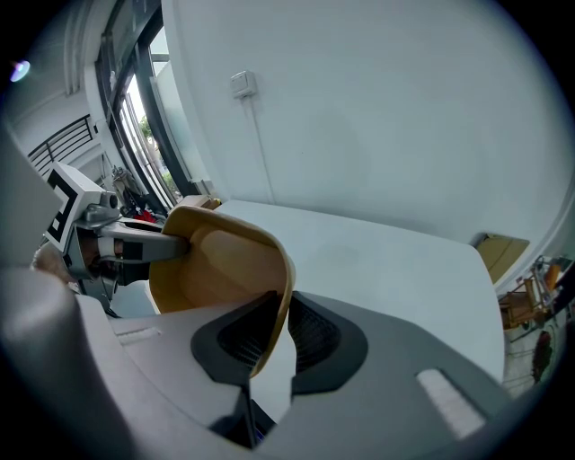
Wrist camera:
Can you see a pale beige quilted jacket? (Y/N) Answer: N.
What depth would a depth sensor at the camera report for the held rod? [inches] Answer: Not in view.
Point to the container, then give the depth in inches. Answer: x=216, y=266, 5.7 inches
